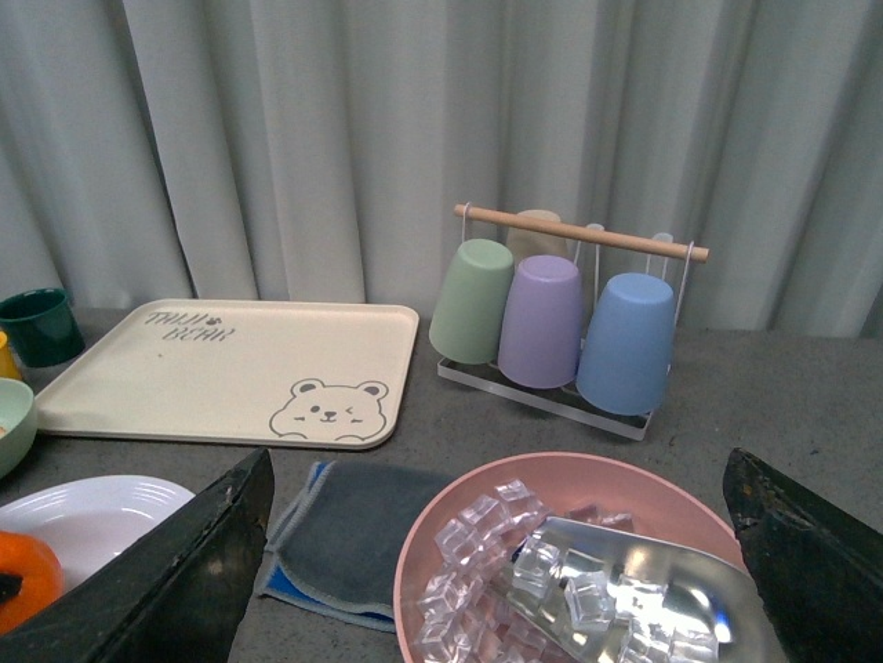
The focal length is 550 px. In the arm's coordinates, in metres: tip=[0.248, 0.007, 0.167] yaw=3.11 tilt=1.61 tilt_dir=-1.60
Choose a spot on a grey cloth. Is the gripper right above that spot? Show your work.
Grey cloth: pixel (338, 537)
Where the gripper would land: below the picture
Gap right in the picture: about -0.095 m
Gap up in the picture: about 0.220 m
Picture right, in the arm's axes = (cos(yaw), sin(yaw)) = (cos(3.11), sin(3.11)) = (-1.000, 0.032)
Picture up, in the arm's axes = (-sin(yaw), cos(yaw)) = (-0.032, -1.000)
Move = gap right * picture right + gap up * picture up = -0.095 * (-1.000, 0.032) + 0.220 * (-0.032, -1.000) = (0.088, -0.223) m
Target = tip + move = (0.248, 0.007) + (0.088, -0.223) = (0.336, -0.216) m
Length of the move = sqrt(0.088^2 + (-0.223)^2) = 0.240 m
Lined up (within 0.02 m)? 0.240 >= 0.02, so no
